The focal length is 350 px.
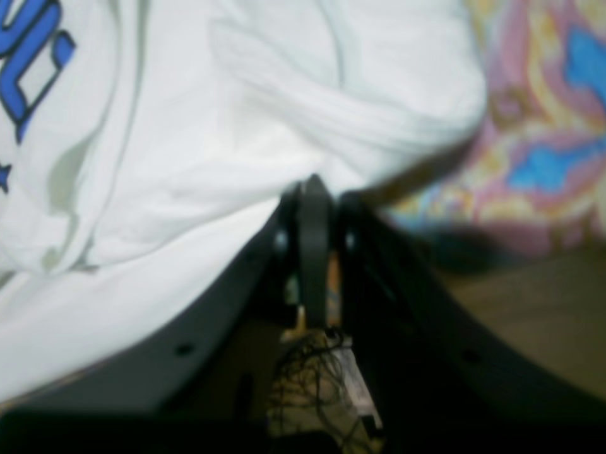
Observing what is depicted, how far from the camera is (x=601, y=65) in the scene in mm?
94

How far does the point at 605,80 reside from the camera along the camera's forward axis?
3.71 inches

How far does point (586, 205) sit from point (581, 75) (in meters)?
0.04

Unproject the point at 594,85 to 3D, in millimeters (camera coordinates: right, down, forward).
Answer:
(85, -41, 95)

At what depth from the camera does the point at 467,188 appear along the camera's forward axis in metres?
0.11

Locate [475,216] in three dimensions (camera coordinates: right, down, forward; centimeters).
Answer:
(5.8, -0.3, 11.3)

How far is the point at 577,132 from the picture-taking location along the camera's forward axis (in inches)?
3.86

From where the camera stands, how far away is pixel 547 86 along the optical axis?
100 millimetres

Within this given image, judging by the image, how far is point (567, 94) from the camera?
0.10m

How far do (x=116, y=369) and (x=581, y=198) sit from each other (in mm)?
125

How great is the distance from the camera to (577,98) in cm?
9.7

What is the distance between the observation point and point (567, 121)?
0.10 meters

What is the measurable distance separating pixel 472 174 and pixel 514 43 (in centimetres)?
4.2

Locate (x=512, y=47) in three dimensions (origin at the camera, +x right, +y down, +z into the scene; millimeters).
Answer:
(66, -56, 103)

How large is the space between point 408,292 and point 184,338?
44mm

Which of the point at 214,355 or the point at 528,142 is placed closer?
the point at 214,355

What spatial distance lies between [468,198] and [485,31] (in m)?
0.05

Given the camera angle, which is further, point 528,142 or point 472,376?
point 528,142

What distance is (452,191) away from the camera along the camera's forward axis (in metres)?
0.11

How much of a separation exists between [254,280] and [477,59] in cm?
9.6
